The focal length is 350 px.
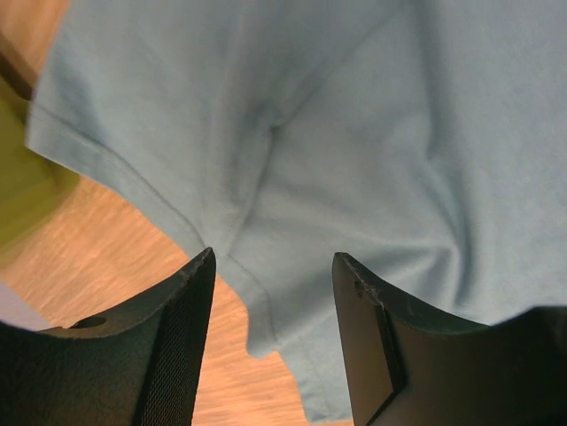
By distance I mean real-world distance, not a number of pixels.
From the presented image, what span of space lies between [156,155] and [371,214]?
0.431ft

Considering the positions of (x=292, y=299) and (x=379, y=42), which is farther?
(x=292, y=299)

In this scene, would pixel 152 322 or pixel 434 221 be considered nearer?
pixel 152 322

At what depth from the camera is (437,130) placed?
147mm

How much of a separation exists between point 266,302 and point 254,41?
16.5 centimetres

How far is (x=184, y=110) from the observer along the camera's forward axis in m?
0.187

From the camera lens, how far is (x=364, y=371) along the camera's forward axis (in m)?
0.098

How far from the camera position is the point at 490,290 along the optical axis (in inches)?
7.00

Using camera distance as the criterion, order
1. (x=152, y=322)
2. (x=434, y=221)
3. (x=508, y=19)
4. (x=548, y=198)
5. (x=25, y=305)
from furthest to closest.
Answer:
(x=25, y=305) > (x=434, y=221) > (x=548, y=198) > (x=508, y=19) > (x=152, y=322)

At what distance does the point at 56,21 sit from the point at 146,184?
3.90 inches

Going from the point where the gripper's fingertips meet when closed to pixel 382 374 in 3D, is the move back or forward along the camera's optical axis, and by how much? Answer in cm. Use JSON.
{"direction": "back", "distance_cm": 6.8}

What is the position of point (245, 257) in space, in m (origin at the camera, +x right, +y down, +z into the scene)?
(-0.025, 0.028, 0.228)

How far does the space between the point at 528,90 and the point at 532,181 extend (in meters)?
0.038

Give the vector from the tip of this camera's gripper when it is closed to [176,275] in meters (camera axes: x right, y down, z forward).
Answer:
(-0.032, 0.001, -0.036)

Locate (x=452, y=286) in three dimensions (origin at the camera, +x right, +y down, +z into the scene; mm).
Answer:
(90, 38, 184)

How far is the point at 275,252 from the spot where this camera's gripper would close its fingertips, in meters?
0.068

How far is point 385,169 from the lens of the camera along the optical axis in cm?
16.4

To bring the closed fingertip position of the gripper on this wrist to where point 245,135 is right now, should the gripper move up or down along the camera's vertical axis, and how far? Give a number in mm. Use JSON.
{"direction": "up", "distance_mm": 60}

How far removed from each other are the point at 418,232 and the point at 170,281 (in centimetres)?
12.4

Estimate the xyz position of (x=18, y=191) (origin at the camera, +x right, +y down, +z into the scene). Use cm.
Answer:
(-15.2, -1.3, 19.6)

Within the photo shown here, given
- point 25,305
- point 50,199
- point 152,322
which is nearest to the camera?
point 152,322

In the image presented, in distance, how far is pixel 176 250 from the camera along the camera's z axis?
0.826ft

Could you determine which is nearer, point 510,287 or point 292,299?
point 510,287

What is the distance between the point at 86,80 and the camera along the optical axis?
20.0cm

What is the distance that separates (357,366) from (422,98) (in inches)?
4.22

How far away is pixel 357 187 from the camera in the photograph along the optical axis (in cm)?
17.4

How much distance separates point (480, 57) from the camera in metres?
0.129
